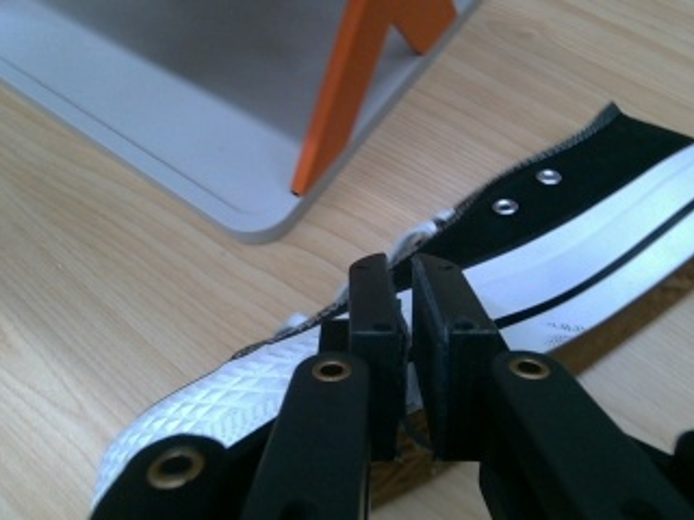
* **the spot at pixel (44, 22) z-depth (m):** 0.280
* **measured depth of the spot at pixel (484, 395) (m):** 0.073
* **estimated 3D distance, the spot at pixel (343, 31) to the spot at pixel (484, 395) (m):** 0.150
* **depth to the spot at pixel (176, 241) (m):** 0.227
* **range to the spot at pixel (571, 122) (m):** 0.248
* **the spot at pixel (491, 254) distance from the spot at pixel (76, 150) (m):** 0.221
* **the spot at pixel (343, 31) compared to the spot at pixel (76, 150), nearer:** spot at pixel (343, 31)
